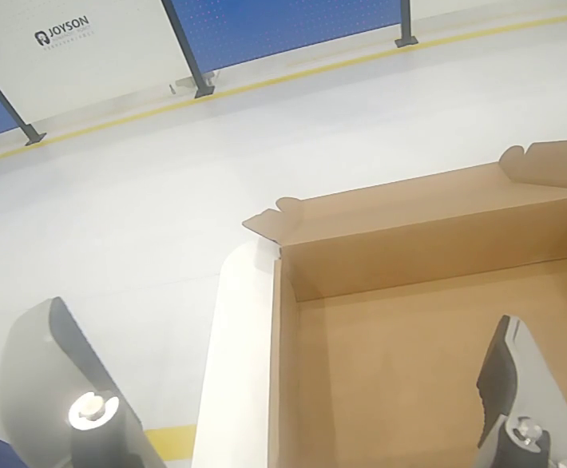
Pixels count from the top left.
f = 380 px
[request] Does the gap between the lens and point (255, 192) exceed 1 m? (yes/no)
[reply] Yes.
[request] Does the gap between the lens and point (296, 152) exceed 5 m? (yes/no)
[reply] No.
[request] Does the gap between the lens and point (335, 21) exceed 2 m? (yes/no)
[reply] Yes.
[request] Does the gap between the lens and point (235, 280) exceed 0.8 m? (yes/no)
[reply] No.
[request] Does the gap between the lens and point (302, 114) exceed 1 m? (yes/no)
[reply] Yes.
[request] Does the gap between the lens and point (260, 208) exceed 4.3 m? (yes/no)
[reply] No.
